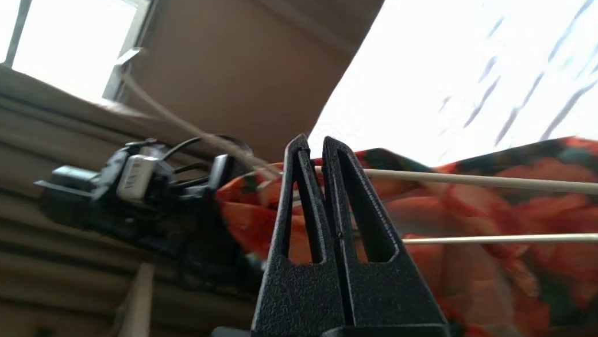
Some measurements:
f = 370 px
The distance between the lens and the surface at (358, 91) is 883 millimetres.
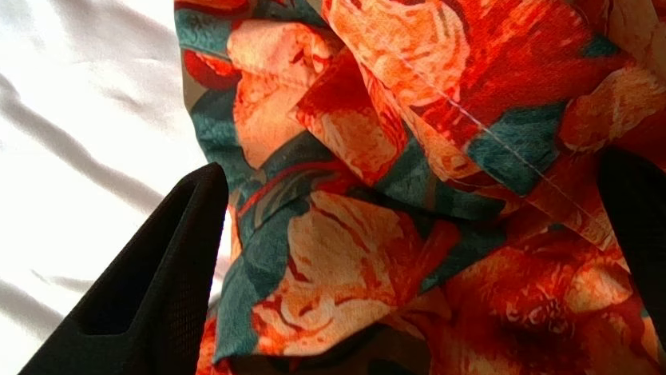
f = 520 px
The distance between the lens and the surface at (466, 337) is 173 millimetres.
